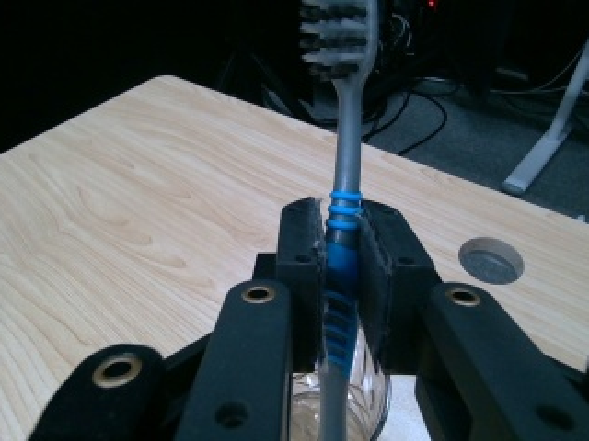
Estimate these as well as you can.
Comparing the spot at (x=391, y=50) with the spot at (x=21, y=221), the nearer to the camera is the spot at (x=21, y=221).
The range from the camera to the spot at (x=17, y=252) is 38.7 cm.
In the real scene, the spot at (x=582, y=204) and the spot at (x=17, y=252) are separated by 144.2 cm, point to point.
Measured from the camera, the spot at (x=389, y=140) sits behind the spot at (x=575, y=316) by 130.1 cm.
The distance between the lens and the spot at (x=267, y=232) is 37.1 cm.
